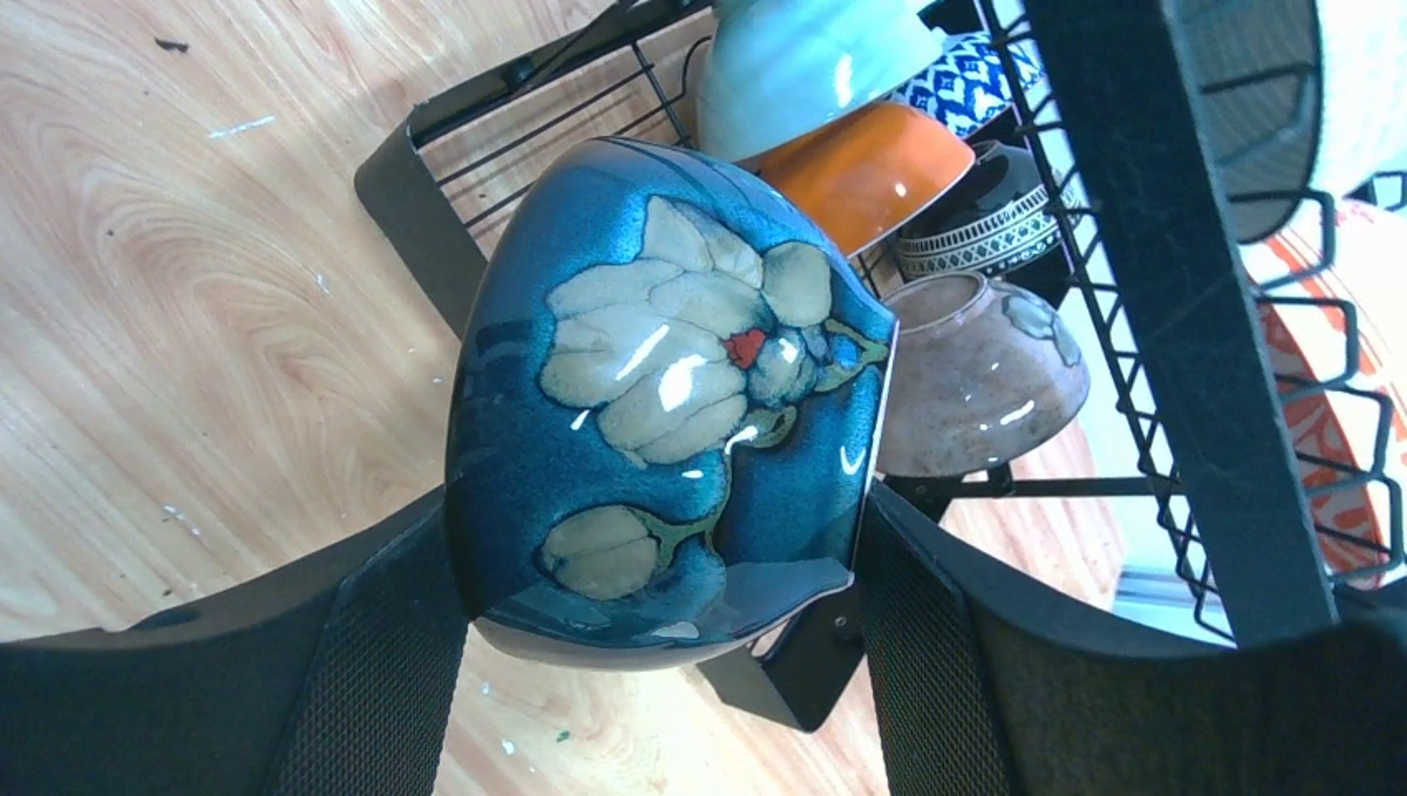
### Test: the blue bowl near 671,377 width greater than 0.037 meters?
yes

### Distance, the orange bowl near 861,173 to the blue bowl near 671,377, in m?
Roughly 0.228 meters.

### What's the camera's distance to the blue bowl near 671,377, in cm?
Somewhere near 11.4 centimeters.

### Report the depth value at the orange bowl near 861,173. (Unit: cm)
That's 30.8 centimeters.

